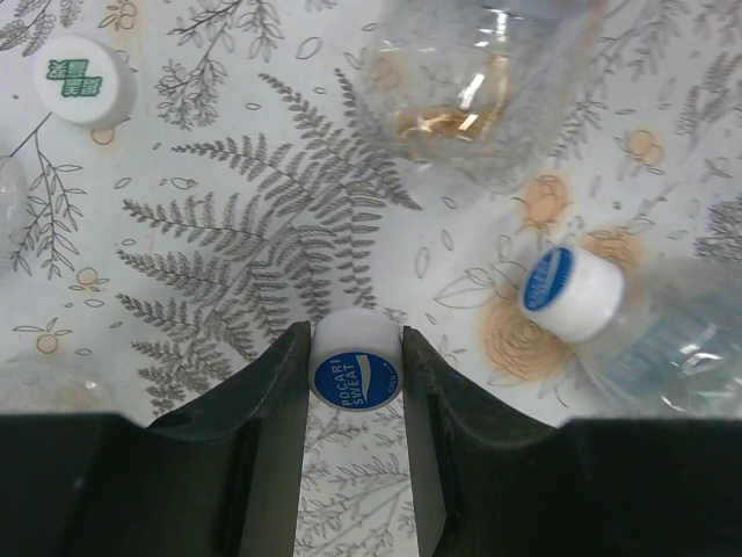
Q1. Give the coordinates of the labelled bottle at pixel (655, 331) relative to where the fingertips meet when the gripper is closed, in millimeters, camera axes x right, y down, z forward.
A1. (95, -3, -6)

